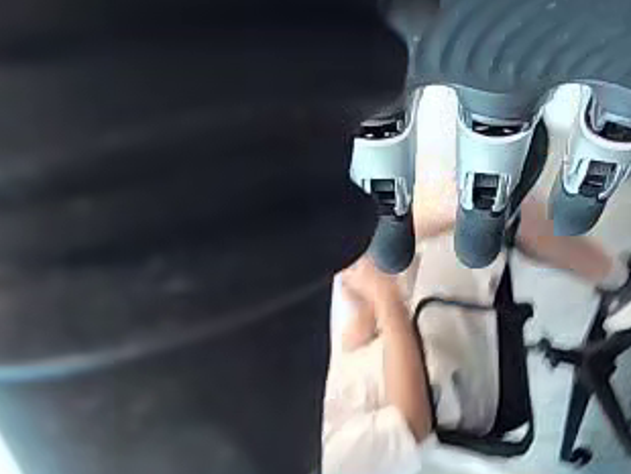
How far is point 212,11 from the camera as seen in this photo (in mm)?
53

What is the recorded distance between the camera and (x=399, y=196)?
0.17 m

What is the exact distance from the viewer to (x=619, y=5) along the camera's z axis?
3.02 inches

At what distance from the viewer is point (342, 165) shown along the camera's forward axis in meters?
0.07

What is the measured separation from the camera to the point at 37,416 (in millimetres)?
65

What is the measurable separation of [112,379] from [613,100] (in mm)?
85

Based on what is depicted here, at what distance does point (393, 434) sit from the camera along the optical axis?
1.02 meters

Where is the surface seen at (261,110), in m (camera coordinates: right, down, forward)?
(-0.005, -0.011, 0.058)

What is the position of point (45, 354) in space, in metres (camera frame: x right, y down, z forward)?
(-0.026, 0.011, 0.059)

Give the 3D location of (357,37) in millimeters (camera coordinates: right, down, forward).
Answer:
(4, -18, 63)

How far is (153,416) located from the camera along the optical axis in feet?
0.21

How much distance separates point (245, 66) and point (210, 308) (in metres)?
0.02

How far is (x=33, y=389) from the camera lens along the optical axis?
64mm

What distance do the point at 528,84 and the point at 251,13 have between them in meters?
0.05

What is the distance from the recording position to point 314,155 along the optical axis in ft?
0.21
